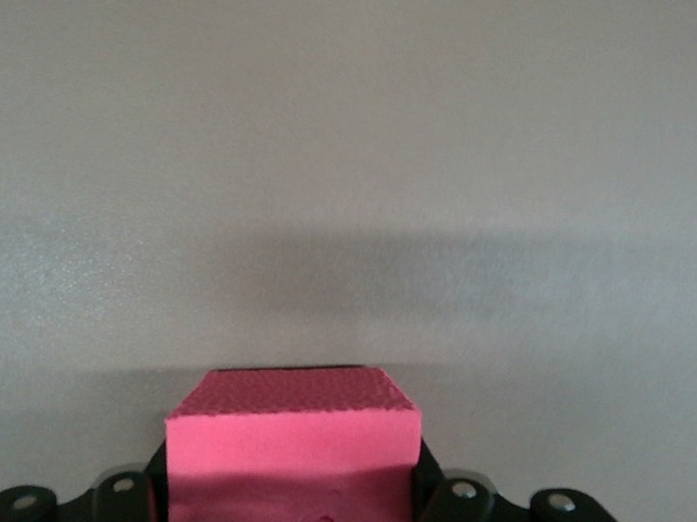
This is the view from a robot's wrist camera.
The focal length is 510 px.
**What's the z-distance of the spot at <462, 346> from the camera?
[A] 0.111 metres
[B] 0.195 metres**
B

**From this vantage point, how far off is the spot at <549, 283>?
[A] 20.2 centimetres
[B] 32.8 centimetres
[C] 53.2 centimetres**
A

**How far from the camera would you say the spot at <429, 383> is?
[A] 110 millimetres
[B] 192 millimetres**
B

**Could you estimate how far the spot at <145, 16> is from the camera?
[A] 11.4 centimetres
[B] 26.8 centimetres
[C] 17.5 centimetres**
C

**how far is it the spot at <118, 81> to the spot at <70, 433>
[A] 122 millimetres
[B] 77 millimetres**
A

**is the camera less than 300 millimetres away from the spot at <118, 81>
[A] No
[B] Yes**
B

